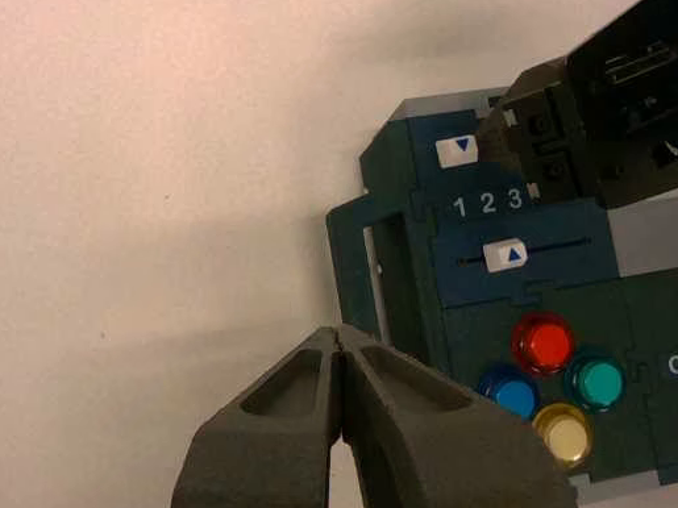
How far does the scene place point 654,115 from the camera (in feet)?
0.59

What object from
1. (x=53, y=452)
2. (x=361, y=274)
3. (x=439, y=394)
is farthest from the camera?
(x=53, y=452)

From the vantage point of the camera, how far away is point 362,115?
381 millimetres

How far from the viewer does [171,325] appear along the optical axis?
34.9cm

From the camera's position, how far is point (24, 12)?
34.8 cm

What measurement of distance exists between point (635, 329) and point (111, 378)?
297 mm

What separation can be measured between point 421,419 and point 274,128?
1.004ft

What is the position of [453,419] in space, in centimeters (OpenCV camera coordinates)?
(1.7, 2.5, 8.8)

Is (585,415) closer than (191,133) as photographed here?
Yes

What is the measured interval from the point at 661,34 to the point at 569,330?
0.519 ft

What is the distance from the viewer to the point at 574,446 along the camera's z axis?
28.8 cm

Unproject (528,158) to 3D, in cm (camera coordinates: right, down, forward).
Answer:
(5.9, -3.0, 18.2)

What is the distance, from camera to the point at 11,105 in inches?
13.45

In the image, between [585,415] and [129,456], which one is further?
[129,456]

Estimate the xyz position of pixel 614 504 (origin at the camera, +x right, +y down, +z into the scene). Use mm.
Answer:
(180, 165, 387)

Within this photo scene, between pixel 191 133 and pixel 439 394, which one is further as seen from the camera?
pixel 191 133

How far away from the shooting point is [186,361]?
1.144 feet

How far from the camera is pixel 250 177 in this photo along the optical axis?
14.35 inches

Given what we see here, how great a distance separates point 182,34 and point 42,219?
5.83 inches

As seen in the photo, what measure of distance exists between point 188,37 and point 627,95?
28.1cm

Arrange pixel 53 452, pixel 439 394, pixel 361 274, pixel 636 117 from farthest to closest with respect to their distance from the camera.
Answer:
pixel 53 452
pixel 361 274
pixel 636 117
pixel 439 394

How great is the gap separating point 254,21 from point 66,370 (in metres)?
0.25

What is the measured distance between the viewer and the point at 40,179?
13.43 inches
